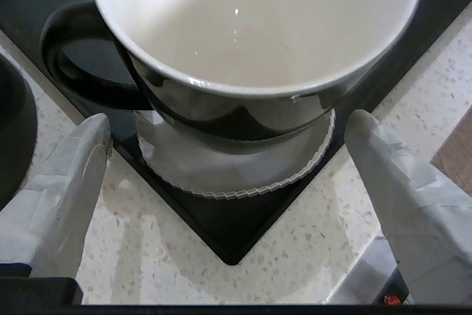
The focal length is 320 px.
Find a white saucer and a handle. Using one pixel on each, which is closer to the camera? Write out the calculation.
White saucer: at (215, 174), depth: about 16.5 cm
Handle: at (74, 23), depth: about 10.4 cm
Compare the depths: 10.4 < 16.5
Answer: handle
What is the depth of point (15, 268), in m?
0.072
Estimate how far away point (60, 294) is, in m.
0.066
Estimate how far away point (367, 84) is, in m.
0.183
